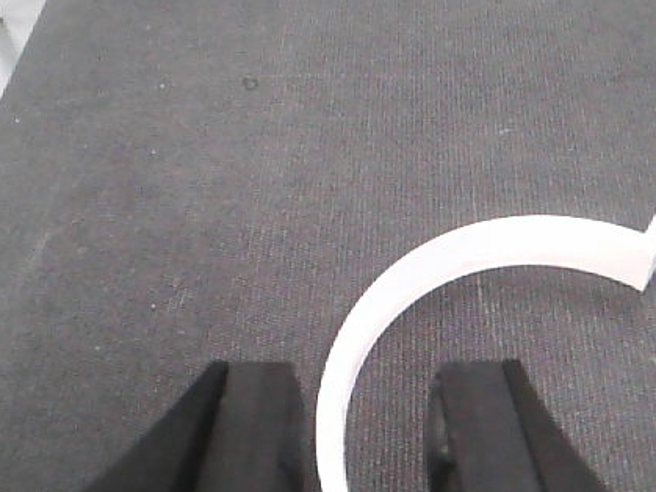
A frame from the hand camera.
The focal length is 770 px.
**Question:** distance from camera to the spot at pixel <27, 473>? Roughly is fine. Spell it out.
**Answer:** Twelve inches

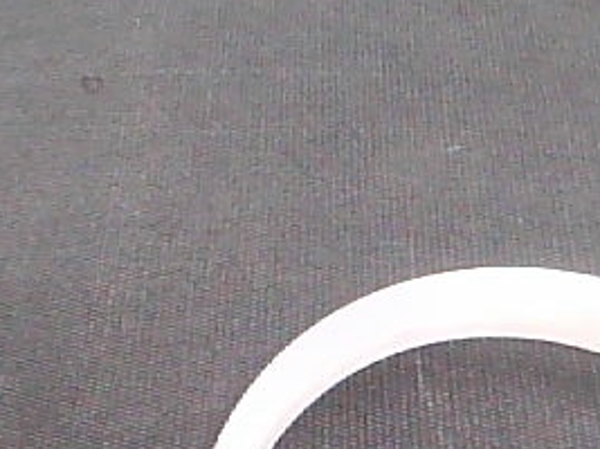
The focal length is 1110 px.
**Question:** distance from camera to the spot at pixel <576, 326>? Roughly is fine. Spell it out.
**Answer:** Thirteen inches

